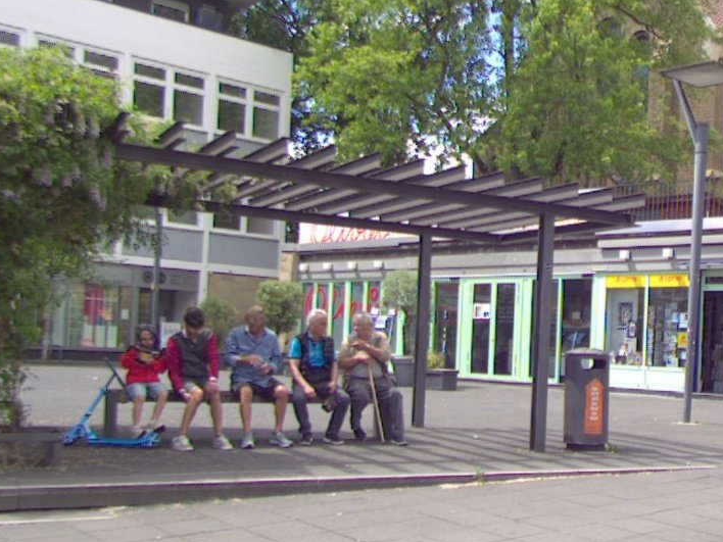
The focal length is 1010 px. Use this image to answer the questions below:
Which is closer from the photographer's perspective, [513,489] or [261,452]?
[513,489]

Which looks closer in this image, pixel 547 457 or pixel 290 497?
pixel 290 497

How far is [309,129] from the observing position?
4561cm

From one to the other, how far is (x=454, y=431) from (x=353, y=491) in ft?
13.9

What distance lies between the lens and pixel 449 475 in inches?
318

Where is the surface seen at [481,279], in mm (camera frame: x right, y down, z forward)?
(3092, 193, 25711)

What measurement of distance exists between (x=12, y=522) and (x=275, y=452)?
9.32 feet

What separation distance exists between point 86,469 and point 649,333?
16.2 m

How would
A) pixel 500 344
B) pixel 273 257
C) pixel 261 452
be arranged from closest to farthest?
pixel 261 452
pixel 500 344
pixel 273 257

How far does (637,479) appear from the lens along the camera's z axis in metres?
8.22

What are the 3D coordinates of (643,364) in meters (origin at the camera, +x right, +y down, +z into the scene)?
(6.20, 1.97, 21.57)

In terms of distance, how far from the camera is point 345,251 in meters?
30.4

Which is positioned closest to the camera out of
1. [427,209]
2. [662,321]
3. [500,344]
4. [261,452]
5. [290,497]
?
[290,497]

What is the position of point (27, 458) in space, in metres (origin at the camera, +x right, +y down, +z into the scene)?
(-2.55, 1.43, 8.46)

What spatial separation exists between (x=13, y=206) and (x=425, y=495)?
3641mm

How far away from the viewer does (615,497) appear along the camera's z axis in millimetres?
7386

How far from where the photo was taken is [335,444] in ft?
32.9

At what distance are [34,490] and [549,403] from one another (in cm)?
510

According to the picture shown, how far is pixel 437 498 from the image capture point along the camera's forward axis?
7369 mm

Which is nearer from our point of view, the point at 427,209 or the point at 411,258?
the point at 427,209

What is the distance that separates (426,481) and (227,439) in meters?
2.97

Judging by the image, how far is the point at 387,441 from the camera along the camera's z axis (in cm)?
1039

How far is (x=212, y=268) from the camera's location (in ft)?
121
